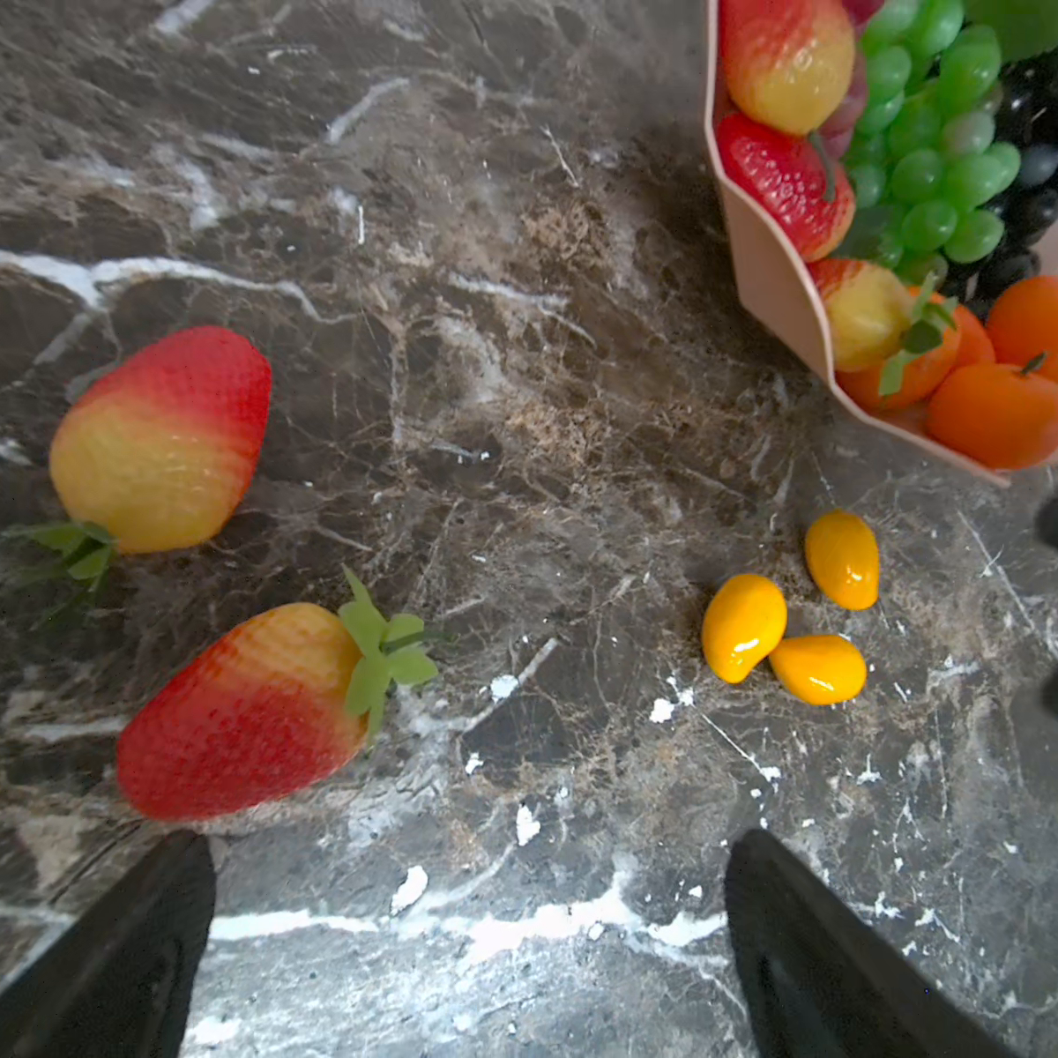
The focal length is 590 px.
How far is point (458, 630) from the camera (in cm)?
18.4
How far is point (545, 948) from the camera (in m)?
0.179
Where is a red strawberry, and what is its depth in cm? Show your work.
Position in the image: (266, 714)
Edge pixels: (220, 640), (326, 777)
Span in pixels = √((326 - 220)² + (777 - 640)²) = 173 px
Real span ≈ 3.9 cm
Distance from the camera = focal length × real span / span in pixels = 590 × 3.9 / 173 = 13.3 cm
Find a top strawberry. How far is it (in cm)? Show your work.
Position in the image: (789, 41)
Edge pixels: (722, 67), (853, 67)
Span in pixels = 853 - 722 = 131 px
Real span ≈ 3.8 cm
Distance from the camera = focal length × real span / span in pixels = 590 × 3.8 / 131 = 17.1 cm
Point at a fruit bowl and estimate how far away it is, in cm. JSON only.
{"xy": [778, 292], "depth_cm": 19.5}
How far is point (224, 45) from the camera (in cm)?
18.3
